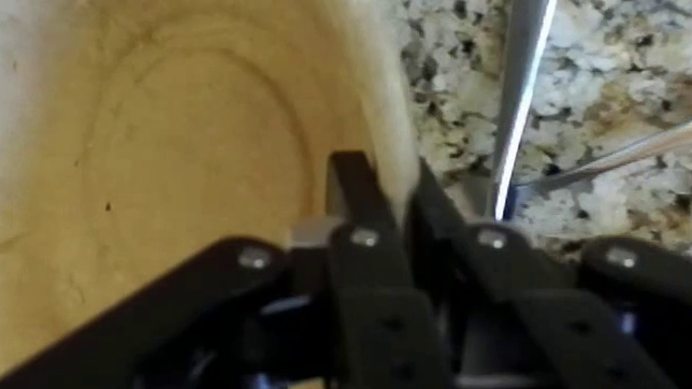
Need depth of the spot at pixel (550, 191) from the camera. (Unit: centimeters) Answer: 32.7 cm
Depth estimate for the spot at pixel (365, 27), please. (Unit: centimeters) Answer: 15.5 cm
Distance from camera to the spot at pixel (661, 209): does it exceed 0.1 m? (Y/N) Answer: Y
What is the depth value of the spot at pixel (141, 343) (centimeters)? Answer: 9.8 cm
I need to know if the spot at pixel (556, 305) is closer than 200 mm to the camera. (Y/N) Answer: Y
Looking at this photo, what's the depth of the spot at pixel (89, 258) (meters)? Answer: 0.255 m
